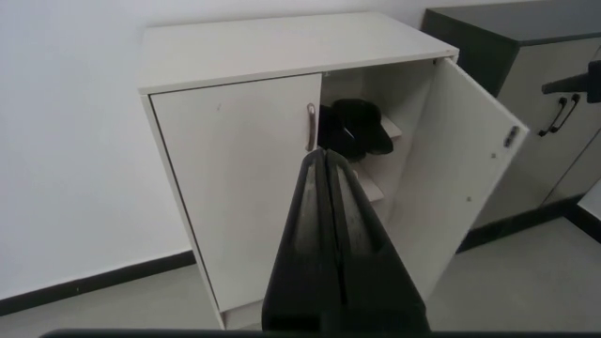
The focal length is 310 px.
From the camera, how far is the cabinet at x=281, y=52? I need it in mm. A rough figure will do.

528 millimetres

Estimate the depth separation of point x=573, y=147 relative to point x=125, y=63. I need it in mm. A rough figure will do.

342 millimetres

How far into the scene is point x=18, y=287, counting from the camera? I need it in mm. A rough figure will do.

955 millimetres

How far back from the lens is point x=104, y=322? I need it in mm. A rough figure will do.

982 millimetres

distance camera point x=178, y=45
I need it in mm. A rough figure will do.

548 millimetres

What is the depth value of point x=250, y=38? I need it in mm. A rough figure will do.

587 millimetres

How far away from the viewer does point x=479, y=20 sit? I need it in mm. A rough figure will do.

761 millimetres

